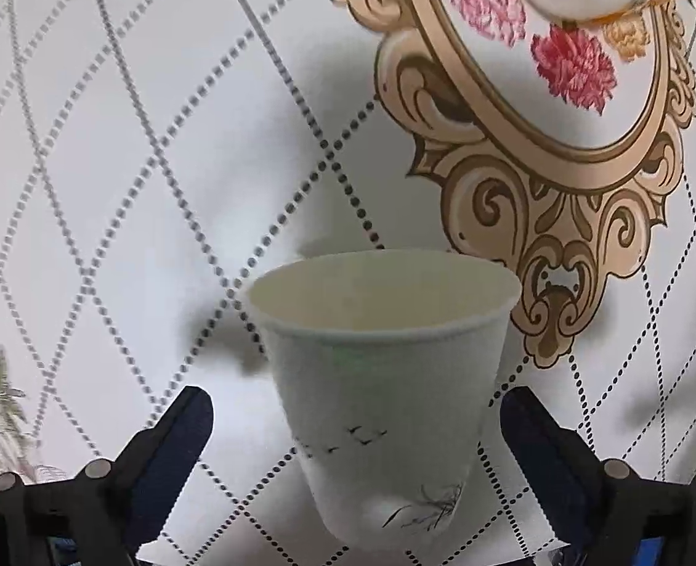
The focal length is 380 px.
Q: What's the camera depth reading for the spot at <650, 229>? Give it in cm.
A: 10.8 centimetres
Q: How far does the camera sit from the spot at <461, 510>? Give it in cm.
A: 12.1 centimetres
Q: Estimate the distance between the camera and the spot at <299, 200>. Give it in cm.
A: 10.2 centimetres
Q: Looking at this photo, what's the depth of the spot at <113, 424>? Give it in cm.
A: 11.0 centimetres
Q: Camera-to-spot at <604, 350> range? Give it in cm.
A: 11.4 centimetres
Q: Please report the distance between the lens and the spot at <254, 146>. Give it in cm.
A: 9.9 centimetres
Q: Would the spot at <639, 265> be more than 20 centimetres from the camera in this shot?
A: no
